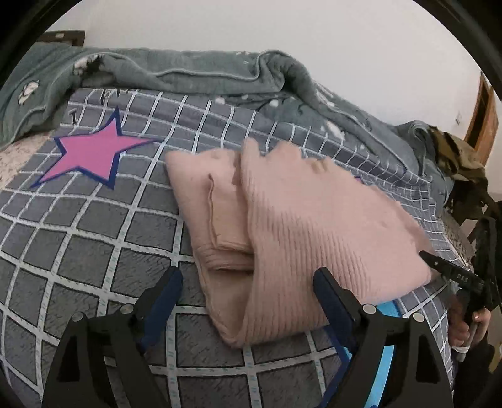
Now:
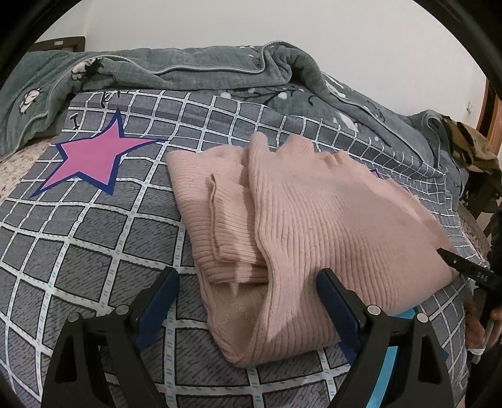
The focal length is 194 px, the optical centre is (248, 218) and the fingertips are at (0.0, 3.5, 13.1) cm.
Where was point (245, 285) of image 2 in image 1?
[240, 272]
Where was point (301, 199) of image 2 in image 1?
[288, 200]
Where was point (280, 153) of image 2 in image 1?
[269, 157]
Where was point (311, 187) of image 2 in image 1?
[298, 190]
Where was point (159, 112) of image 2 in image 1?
[157, 113]
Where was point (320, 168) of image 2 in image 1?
[306, 173]
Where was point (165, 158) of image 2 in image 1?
[162, 157]
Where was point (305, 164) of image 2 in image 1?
[293, 169]
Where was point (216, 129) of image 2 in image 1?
[210, 132]
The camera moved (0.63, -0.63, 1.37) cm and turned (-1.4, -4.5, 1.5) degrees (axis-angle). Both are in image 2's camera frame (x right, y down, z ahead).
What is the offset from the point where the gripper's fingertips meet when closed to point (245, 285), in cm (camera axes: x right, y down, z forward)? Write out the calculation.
In image 1: (240, 272)
Lens distortion: small
With the camera's turn undone = (240, 272) rotated by (1.4, 4.5, -1.5) degrees = (257, 267)
Parallax in y = 267 - 285 = -18 px
Pixels from centre = 267 - 218 = 49 px
Depth = (focal length * move down - pixels from centre * move ahead) / parallax = (194 * (-0.63) - 49 * 1.37) / (-18) = (-122.22 - 67.13) / (-18) = -189.35 / (-18) = 10.5 cm
Right of the camera: about -0.1 cm
Down from the camera: about 3.8 cm
Offset = (right, down, depth) - fingertips = (-0.1, 3.8, 10.5) - (0.0, 3.5, 13.1) = (-0.1, 0.3, -2.6) cm
Between the fingers? maybe
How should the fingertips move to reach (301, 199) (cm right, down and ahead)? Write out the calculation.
In image 1: (288, 200)
Lens distortion: small
With the camera's turn undone = (288, 200) rotated by (1.4, 4.5, -1.5) degrees = (304, 194)
Parallax in y = 194 - 199 = -5 px, too small to triangulate
Depth by eye: about 13.8 cm
Right of the camera = (x - centre x) * depth / focal length = (301 - 248) * 13.8 / 194 = 3.8 cm
Down from the camera = (y - centre y) * depth / focal length = (199 - 218) * 13.8 / 194 = -1.4 cm
Offset = (right, down, depth) - fingertips = (3.8, -1.4, 13.8) - (0.0, 3.5, 13.1) = (3.8, -4.9, 0.7) cm
Between the fingers? no
